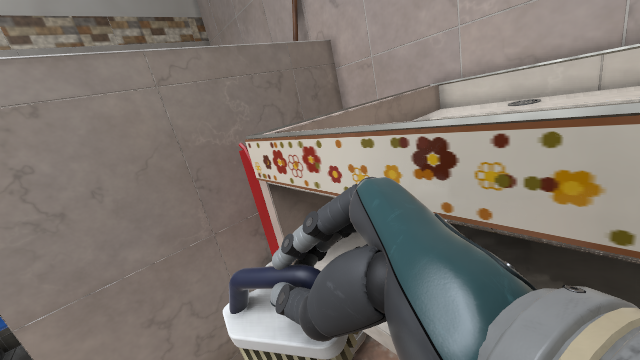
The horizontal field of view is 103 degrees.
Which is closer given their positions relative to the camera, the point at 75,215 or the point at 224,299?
the point at 75,215

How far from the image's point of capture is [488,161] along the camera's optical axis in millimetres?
165

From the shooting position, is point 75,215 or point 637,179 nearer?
point 637,179

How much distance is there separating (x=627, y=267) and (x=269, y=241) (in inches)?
30.52

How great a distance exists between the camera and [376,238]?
0.339ft

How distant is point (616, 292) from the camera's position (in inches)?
12.20

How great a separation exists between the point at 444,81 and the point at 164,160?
0.845 m

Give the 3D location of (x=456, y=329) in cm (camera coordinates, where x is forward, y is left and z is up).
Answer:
(6.3, -3.3, -3.7)

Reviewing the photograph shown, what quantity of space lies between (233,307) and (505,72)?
2.525ft

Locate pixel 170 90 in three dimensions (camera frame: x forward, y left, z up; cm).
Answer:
(70.8, 41.0, 24.5)

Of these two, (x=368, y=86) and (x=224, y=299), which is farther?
(x=368, y=86)

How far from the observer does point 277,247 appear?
2.720 ft

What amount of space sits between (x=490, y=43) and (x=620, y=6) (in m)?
0.219

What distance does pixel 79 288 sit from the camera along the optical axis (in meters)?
0.626

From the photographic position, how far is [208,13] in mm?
1726

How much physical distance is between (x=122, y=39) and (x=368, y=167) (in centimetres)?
198.4

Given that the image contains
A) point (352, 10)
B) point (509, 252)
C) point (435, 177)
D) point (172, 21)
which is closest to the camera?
point (435, 177)

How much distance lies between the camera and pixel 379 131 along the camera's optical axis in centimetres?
22.1

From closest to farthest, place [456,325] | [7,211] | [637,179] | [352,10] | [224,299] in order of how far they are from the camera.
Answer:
[456,325] < [637,179] < [7,211] < [224,299] < [352,10]

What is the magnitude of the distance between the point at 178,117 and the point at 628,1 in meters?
1.023

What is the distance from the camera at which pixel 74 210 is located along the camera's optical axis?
607mm

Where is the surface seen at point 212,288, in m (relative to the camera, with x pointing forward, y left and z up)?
(0.833, 0.347, -0.350)

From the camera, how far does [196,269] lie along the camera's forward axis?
0.796 meters
